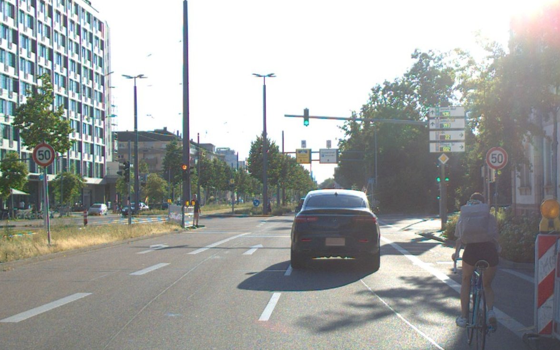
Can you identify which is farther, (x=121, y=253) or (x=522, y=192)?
(x=522, y=192)

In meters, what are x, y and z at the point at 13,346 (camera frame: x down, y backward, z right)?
(1.70, -8.18, -2.75)

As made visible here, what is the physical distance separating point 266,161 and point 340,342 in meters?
68.2

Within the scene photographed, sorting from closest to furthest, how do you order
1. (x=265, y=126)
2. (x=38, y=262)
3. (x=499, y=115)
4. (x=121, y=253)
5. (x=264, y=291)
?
(x=264, y=291) → (x=38, y=262) → (x=121, y=253) → (x=499, y=115) → (x=265, y=126)

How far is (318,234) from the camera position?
1625cm

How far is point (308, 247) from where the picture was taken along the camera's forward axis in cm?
1624

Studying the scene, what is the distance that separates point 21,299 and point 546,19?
45.2 feet

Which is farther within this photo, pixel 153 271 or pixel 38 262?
pixel 38 262

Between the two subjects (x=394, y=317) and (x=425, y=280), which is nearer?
(x=394, y=317)

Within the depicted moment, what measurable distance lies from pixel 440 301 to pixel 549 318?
378cm

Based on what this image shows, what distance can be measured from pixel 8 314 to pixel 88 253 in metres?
11.6

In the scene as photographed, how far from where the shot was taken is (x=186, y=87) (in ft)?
135

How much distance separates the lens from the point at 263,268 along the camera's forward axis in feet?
56.7

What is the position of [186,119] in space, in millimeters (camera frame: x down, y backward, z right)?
(-2796, -40965, -4867)

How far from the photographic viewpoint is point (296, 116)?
39887 millimetres

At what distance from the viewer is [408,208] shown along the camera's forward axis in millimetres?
73630

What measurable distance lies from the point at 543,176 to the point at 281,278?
75.4 ft

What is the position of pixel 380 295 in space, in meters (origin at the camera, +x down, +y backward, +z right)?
(1.86, -12.25, 1.63)

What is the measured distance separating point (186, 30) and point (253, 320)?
108ft

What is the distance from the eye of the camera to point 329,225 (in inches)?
635

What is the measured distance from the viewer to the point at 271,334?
876 centimetres

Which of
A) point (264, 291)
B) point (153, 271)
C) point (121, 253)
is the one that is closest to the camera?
point (264, 291)

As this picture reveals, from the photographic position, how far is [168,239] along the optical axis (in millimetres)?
29059
